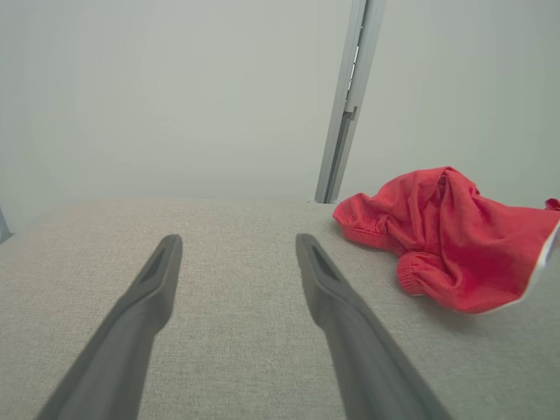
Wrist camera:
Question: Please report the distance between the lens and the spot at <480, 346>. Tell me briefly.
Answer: It's roughly 254 mm from the lens.

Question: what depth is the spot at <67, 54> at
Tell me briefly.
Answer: Close to 616 mm.

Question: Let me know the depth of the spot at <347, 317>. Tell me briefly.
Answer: It's about 71 mm away.

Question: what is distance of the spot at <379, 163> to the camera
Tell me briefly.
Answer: 844 mm from the camera.

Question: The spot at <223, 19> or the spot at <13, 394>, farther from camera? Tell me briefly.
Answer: That would be the spot at <223, 19>.

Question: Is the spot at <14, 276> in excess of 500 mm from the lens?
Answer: no

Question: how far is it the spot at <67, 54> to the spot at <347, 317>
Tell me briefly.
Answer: It comes to 844 mm.

